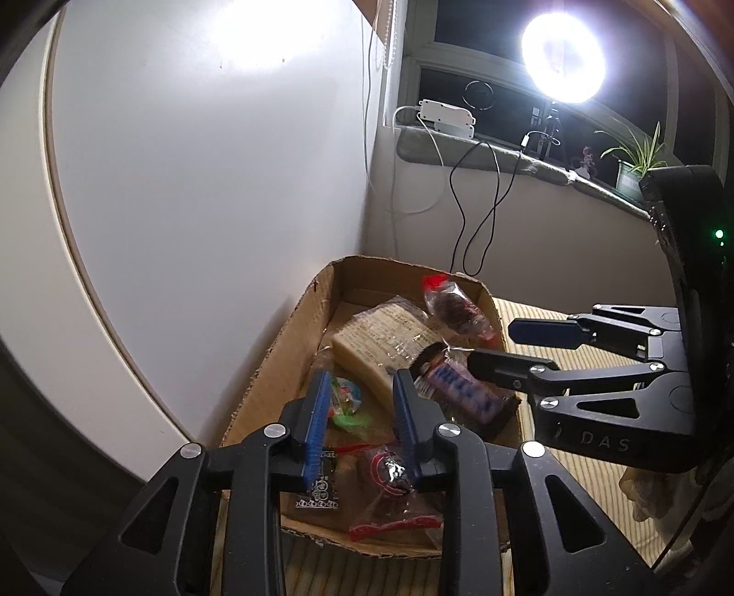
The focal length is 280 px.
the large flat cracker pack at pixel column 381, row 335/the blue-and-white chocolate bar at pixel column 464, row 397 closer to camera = The blue-and-white chocolate bar
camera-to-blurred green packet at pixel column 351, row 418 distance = 8.1 in
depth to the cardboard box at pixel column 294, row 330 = 8.7 in
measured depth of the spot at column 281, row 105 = 6.8 in
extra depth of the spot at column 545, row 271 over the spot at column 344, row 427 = 16.9 in
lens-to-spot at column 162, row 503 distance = 1.7 in
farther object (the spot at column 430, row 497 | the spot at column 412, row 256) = The spot at column 412, row 256
